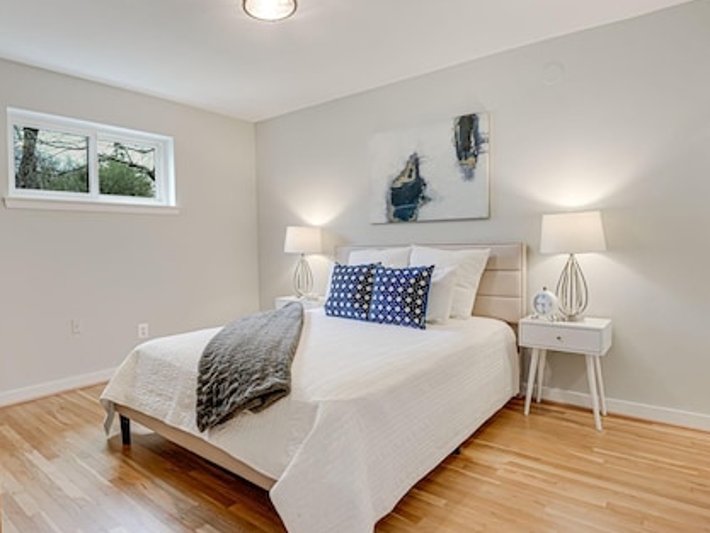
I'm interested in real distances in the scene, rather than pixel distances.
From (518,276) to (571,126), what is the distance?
102 cm

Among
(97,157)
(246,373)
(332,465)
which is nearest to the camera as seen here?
(332,465)

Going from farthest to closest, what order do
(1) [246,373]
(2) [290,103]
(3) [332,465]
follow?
(2) [290,103] > (1) [246,373] > (3) [332,465]

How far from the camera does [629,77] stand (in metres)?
2.94

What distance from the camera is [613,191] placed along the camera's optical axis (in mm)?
3022

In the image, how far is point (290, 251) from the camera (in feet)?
13.6

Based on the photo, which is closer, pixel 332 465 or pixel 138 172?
pixel 332 465

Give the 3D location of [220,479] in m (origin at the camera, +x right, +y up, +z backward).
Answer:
(-0.64, -1.01, -2.16)

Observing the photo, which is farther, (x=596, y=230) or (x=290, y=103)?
(x=290, y=103)

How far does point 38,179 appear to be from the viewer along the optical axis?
10.6 feet

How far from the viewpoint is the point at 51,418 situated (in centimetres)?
278

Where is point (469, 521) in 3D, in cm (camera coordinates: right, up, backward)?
(44, -100, -190)

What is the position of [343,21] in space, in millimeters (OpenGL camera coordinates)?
(-81, 1436, -2702)

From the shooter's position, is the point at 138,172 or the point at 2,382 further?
the point at 138,172

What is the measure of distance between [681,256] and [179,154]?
12.4 ft

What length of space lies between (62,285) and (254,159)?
7.56ft

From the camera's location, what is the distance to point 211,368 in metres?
2.01

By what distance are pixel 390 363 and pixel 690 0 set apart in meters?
2.63

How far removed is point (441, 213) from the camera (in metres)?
3.64

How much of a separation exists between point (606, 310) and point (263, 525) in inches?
95.0

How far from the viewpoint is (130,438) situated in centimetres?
249

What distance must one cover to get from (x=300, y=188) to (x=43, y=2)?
8.35 feet

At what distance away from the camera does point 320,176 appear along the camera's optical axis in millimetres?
4331
